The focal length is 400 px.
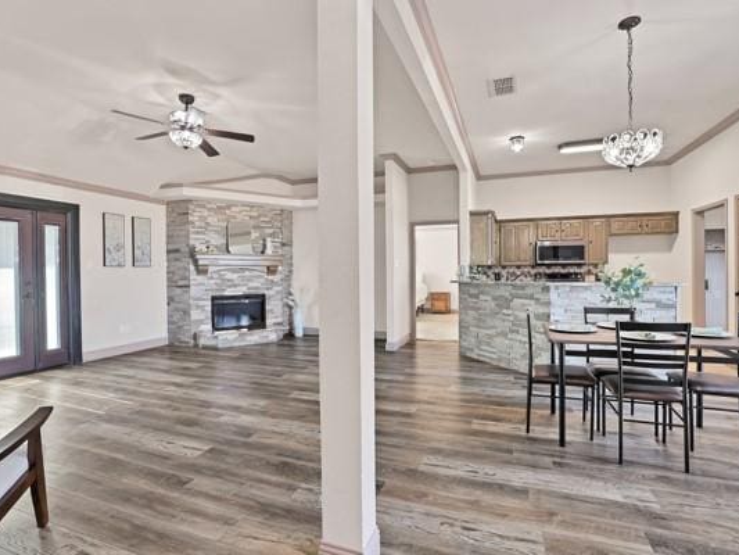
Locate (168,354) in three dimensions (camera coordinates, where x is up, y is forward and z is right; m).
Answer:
(-1.20, 6.27, -3.14)

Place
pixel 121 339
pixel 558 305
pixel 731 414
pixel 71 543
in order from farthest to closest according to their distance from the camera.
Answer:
pixel 121 339 → pixel 558 305 → pixel 731 414 → pixel 71 543

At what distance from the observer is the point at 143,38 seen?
3146mm

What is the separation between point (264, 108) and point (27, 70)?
83.2 inches

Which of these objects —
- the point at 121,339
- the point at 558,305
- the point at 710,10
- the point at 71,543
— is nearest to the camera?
the point at 71,543

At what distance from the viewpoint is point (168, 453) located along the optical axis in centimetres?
283

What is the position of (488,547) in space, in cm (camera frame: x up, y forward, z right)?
(-123, 185, 54)

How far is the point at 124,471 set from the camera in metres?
2.58

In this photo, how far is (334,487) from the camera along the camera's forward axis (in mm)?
1695

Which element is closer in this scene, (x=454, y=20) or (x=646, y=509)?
(x=646, y=509)

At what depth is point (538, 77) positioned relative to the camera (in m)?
3.88

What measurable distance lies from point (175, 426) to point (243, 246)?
464 centimetres

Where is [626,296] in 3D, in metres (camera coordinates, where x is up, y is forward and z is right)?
(-0.14, 3.03, 1.92)

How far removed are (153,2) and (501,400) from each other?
4.26 meters

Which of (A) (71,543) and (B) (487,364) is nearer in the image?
(A) (71,543)

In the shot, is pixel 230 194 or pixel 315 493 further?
pixel 230 194

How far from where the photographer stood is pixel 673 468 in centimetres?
255

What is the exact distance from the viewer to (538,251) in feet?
24.1

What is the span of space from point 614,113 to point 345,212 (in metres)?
4.68

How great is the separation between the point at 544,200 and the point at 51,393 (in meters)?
7.84

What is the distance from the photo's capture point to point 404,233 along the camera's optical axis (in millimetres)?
7037

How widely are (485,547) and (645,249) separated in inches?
280

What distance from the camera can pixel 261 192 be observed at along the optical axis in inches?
299
